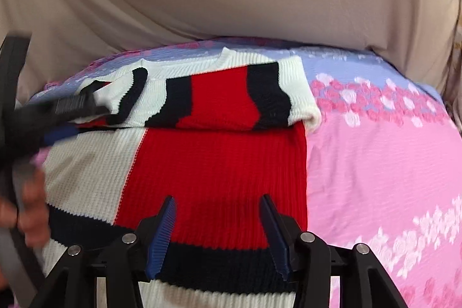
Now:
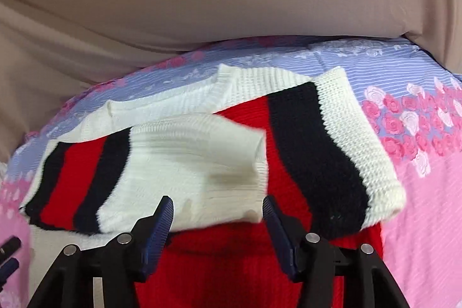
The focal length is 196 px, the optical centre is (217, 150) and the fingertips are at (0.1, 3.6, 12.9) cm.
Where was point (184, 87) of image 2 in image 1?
[198, 58]
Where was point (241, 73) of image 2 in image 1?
[236, 54]
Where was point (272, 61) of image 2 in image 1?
[259, 52]
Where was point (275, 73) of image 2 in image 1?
[257, 57]
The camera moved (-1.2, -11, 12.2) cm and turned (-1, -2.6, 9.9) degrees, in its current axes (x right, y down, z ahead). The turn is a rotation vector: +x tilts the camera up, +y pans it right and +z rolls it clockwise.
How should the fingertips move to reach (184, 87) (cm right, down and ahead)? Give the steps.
Match in image 1: (198, 58)
Lens distortion: too large to triangulate
Estimated depth ≈ 27.6 cm
Right of the camera ≈ -4.8 cm
Down from the camera ≈ -9.4 cm
From the fingertips = (right, down, depth) − fingertips = (-4.8, -9.4, 27.6) − (0.1, 3.6, 12.9) = (-4.9, -13.0, 14.7) cm
Is that point where the fingertips would close? no
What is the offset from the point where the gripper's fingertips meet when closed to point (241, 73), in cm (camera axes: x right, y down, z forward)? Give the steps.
Match in image 1: (236, 54)
Lens distortion: too large to triangulate
Estimated depth ≈ 24.1 cm
Right of the camera ≈ 3.2 cm
Down from the camera ≈ -10.1 cm
From the fingertips = (right, down, depth) − fingertips = (3.2, -10.1, 24.1) − (0.1, 3.6, 12.9) = (3.1, -13.7, 11.2) cm
Is that point where the fingertips would close? no
